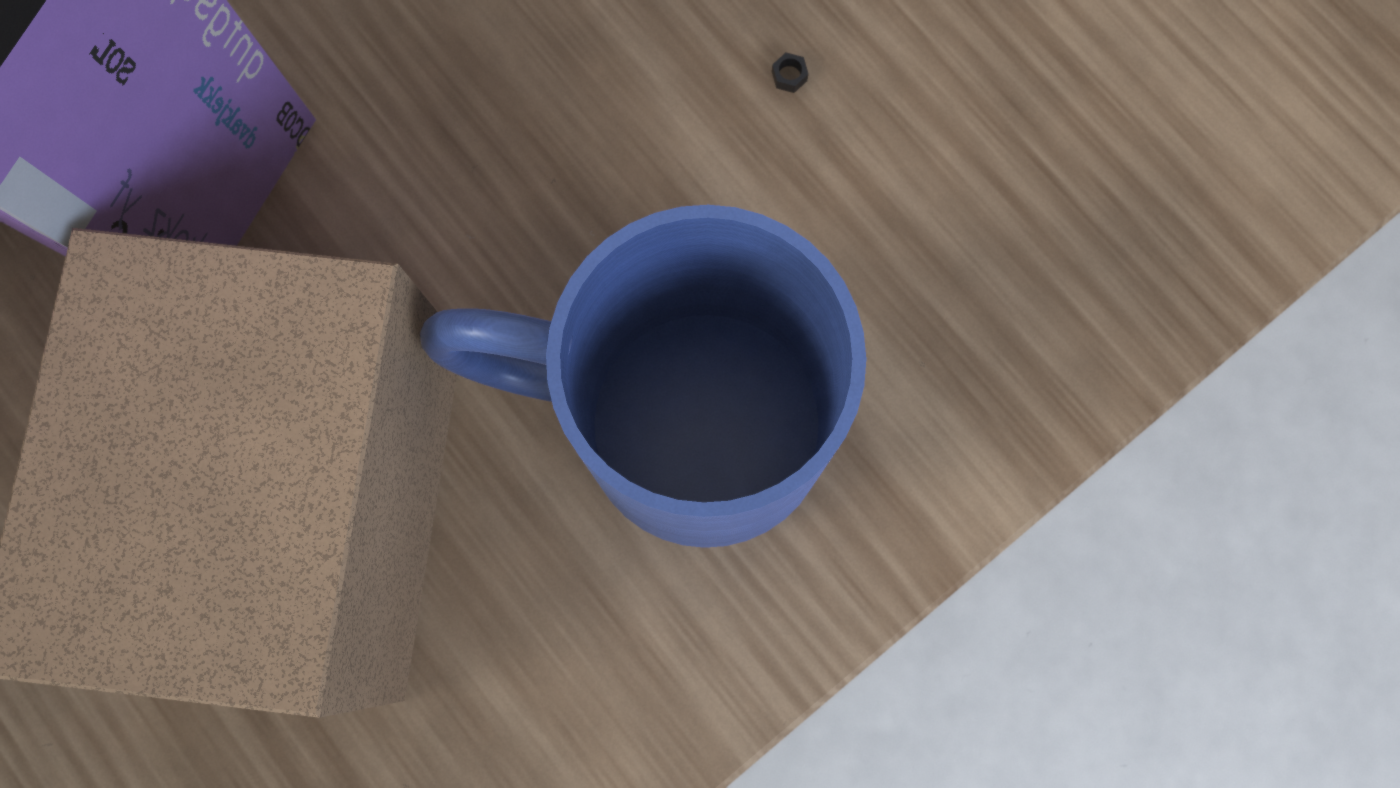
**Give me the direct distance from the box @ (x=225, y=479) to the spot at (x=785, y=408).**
0.148 m

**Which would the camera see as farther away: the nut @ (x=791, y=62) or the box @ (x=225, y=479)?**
the nut

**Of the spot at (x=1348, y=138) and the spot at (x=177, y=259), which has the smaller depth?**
the spot at (x=177, y=259)

